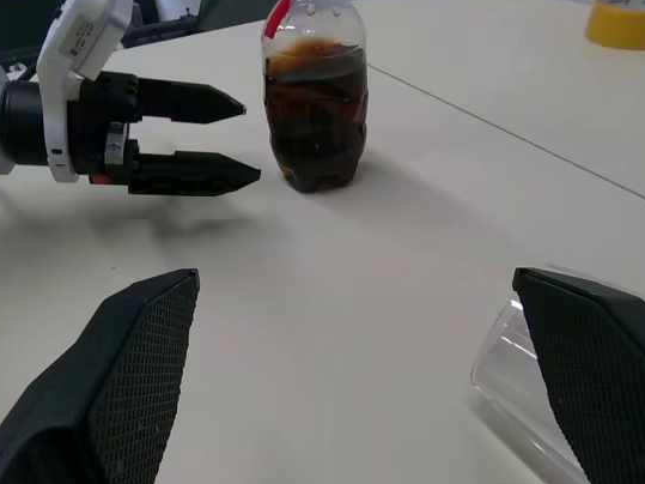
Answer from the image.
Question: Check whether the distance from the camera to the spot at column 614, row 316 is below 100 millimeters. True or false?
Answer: true

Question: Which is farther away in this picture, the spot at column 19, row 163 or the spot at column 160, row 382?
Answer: spot at column 19, row 163

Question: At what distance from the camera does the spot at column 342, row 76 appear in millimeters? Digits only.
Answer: 300

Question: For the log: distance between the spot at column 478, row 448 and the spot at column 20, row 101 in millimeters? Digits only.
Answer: 299

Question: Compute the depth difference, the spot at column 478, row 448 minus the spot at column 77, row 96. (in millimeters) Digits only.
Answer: -59

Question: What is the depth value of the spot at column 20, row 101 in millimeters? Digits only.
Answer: 262

